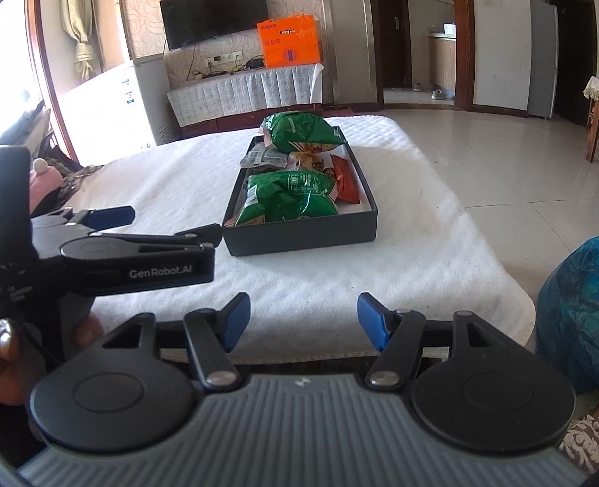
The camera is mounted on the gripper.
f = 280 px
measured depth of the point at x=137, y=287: 0.12 m
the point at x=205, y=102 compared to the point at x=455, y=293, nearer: the point at x=455, y=293
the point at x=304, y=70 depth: 1.76 m
